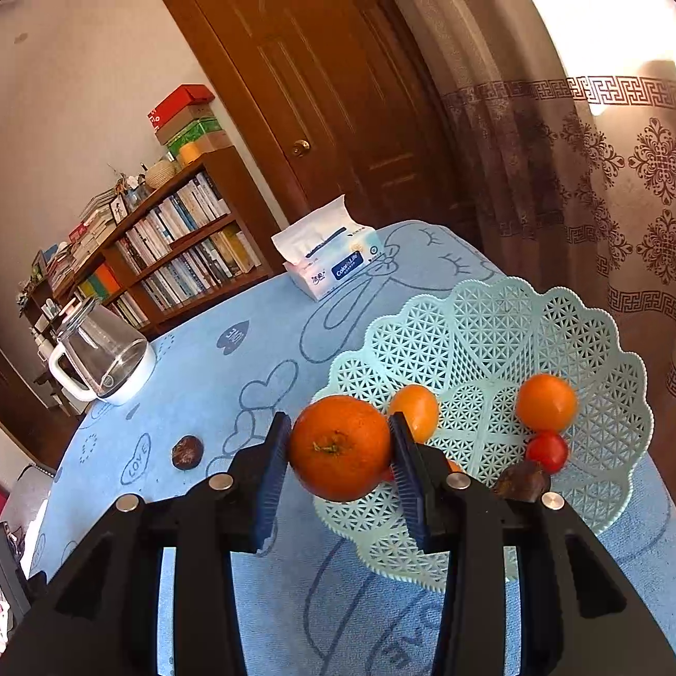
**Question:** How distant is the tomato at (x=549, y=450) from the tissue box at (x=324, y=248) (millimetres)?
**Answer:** About 376 millimetres, straight-line.

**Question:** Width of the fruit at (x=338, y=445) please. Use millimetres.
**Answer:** Approximately 35 millimetres.

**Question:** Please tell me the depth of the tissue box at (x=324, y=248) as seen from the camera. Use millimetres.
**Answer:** The camera is 438 millimetres from the tissue box at (x=324, y=248).

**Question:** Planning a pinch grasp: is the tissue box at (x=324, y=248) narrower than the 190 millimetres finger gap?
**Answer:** yes

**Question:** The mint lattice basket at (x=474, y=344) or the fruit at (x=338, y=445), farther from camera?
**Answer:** Farther: the mint lattice basket

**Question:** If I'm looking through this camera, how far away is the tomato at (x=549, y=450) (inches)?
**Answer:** About 5.8 inches.

